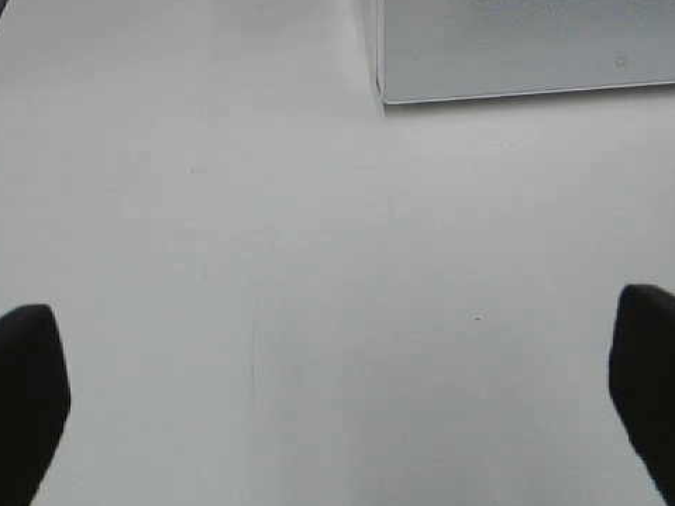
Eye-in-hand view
How far is the surface at <210, 199> beyond the surface at <243, 413> as seen from the camera?
Answer:
10.0 centimeters, approximately.
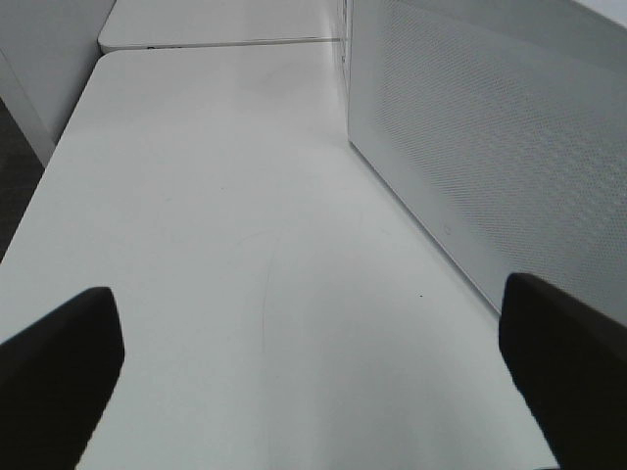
How far is the surface at <110, 80> beyond the surface at <155, 305> as seen from the camera?
Answer:
23.0 centimeters, approximately.
